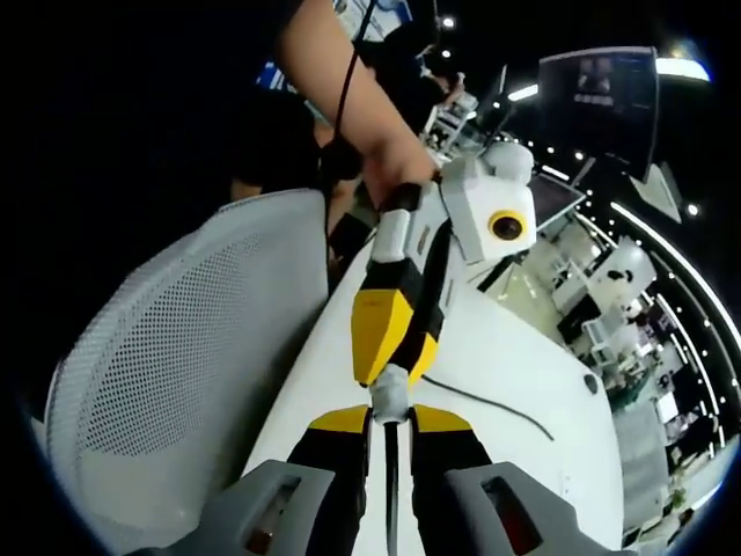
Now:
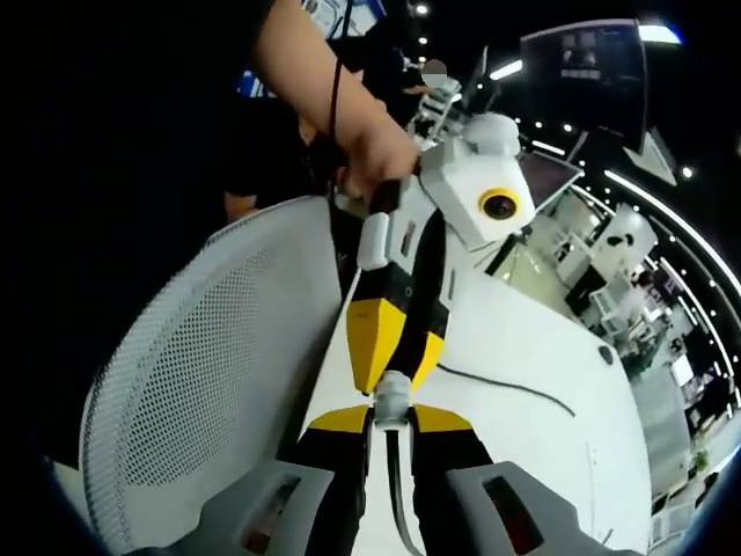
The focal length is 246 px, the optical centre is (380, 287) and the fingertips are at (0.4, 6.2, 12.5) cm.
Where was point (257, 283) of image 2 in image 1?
[246, 265]
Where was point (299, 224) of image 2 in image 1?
[295, 215]
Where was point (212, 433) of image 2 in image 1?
[177, 412]
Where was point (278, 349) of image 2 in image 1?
[257, 335]
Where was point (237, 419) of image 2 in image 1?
[207, 401]
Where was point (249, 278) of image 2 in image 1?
[239, 260]
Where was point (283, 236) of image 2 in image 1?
[278, 224]
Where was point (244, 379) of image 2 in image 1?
[219, 359]
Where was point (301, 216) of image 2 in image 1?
[298, 207]
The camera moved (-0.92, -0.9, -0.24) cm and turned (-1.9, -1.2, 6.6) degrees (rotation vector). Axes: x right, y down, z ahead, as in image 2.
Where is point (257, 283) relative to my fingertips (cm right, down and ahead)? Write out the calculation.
In image 1: (246, 265)
Lens distortion: large, but it has little effect on this depth
With the camera's turn undone = (246, 265) rotated by (1.9, 1.2, -6.6) degrees = (250, 272)
Parallax in y = 272 - 283 = -11 px
Pixels from centre = 272 - 287 = -15 px
Depth = (focal length · move down - pixels from centre · move ahead) / parallax = (246 · (-0.9) - (-15) · (-0.24)) / (-11) = (-221.4 - 3.6) / (-11) = -225 / (-11) = 20.5 cm
Right of the camera ≈ -11.3 cm
Down from the camera ≈ -0.4 cm
From the fingertips = (right, down, depth) - fingertips = (-11.3, -0.4, 20.5) - (0.4, 6.2, 12.5) = (-11.7, -6.6, 8.0) cm
Between the fingers? no
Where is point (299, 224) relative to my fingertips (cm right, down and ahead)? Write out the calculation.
In image 1: (295, 215)
Lens distortion: small
With the camera's turn undone = (295, 215) rotated by (1.9, 1.2, -6.6) degrees = (292, 217)
Parallax in x = 292 - 299 = -7 px, too small to triangulate
Depth ≈ 25.0 cm
Right of the camera ≈ -8.9 cm
Down from the camera ≈ -6.9 cm
From the fingertips = (right, down, depth) - fingertips = (-8.9, -6.9, 25.0) - (0.4, 6.2, 12.5) = (-9.3, -13.1, 12.5) cm
Between the fingers? no
